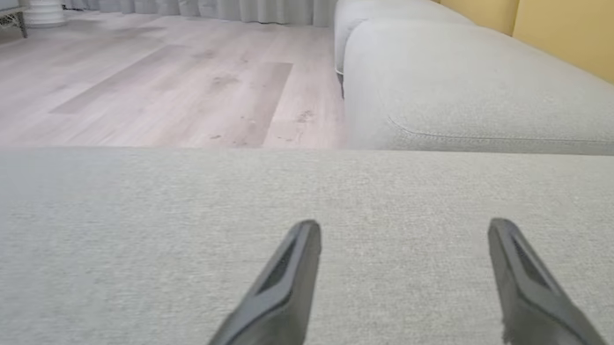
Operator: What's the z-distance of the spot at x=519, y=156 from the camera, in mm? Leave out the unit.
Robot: 423
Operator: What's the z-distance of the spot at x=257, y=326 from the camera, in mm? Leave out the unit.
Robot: 75
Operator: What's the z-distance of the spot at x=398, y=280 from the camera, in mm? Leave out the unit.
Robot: 234
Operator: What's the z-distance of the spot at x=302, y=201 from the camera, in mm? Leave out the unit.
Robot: 319
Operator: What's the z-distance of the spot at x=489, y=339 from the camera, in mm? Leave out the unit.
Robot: 193
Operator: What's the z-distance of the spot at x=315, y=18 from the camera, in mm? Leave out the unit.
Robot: 3533
